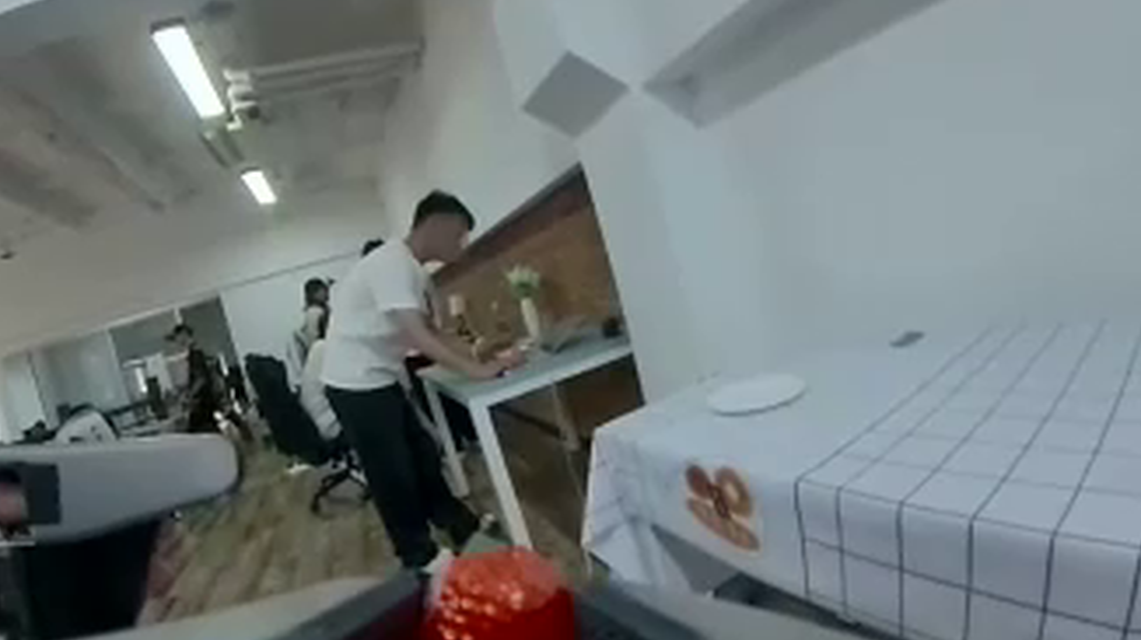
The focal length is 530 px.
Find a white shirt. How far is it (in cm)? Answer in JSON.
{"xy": [383, 288], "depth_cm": 188.3}
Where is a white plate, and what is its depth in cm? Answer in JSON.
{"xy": [757, 393], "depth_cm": 79.4}
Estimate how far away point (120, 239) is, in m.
5.31
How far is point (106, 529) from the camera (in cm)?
15.2
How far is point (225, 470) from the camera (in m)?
0.18
